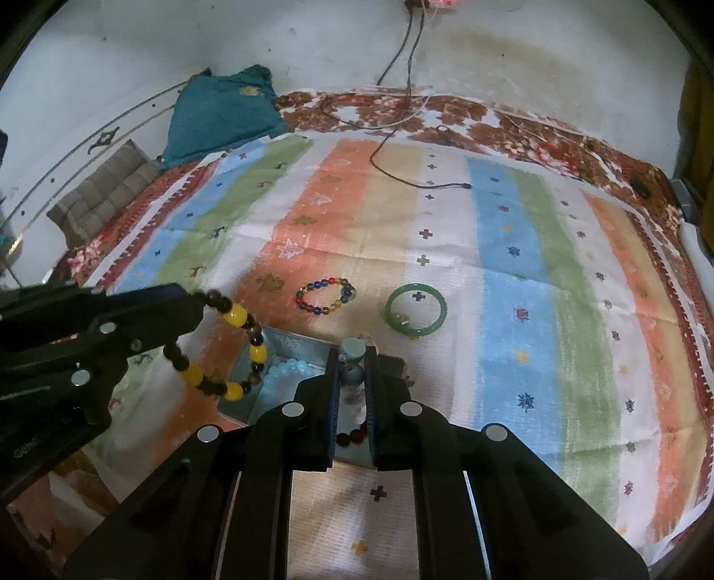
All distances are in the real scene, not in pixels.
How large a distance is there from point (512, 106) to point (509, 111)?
0.047 m

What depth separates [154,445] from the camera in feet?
0.668

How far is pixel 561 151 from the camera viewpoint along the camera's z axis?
586mm

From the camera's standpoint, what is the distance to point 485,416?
233 mm

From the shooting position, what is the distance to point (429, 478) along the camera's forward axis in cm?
5.1

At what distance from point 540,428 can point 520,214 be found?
1.224 feet

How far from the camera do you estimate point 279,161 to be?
1.866 ft

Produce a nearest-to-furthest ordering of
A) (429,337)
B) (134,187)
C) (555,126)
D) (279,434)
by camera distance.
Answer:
(279,434) < (429,337) < (134,187) < (555,126)

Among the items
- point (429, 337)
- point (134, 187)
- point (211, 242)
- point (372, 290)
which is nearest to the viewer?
point (429, 337)

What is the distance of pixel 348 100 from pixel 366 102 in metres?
0.066

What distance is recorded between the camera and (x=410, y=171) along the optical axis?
20.31 inches

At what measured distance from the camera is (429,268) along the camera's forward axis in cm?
35.5

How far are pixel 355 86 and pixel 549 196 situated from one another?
772mm

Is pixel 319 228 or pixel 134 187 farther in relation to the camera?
pixel 134 187

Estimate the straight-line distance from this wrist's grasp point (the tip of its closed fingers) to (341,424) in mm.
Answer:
144

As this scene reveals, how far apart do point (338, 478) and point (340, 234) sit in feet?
1.064

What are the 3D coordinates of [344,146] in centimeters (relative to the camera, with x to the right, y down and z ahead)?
(-2.7, -35.2, 59.7)

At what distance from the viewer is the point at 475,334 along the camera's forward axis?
293 millimetres

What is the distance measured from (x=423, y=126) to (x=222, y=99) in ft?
2.204

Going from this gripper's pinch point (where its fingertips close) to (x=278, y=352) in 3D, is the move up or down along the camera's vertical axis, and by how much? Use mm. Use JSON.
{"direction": "down", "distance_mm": 25}

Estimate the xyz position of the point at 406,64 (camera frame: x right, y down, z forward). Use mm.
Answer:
(174, -782, 692)

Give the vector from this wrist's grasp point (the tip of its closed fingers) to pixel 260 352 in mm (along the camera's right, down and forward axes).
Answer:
(-63, 2, 37)

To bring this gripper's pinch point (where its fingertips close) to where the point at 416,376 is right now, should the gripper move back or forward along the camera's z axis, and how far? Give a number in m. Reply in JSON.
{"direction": "forward", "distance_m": 0.140}

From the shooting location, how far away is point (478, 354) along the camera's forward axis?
27.7 centimetres

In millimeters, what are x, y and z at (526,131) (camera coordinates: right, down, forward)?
(537, -506, 630)

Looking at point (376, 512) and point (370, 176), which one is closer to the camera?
point (376, 512)

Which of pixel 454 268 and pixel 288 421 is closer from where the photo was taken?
pixel 288 421
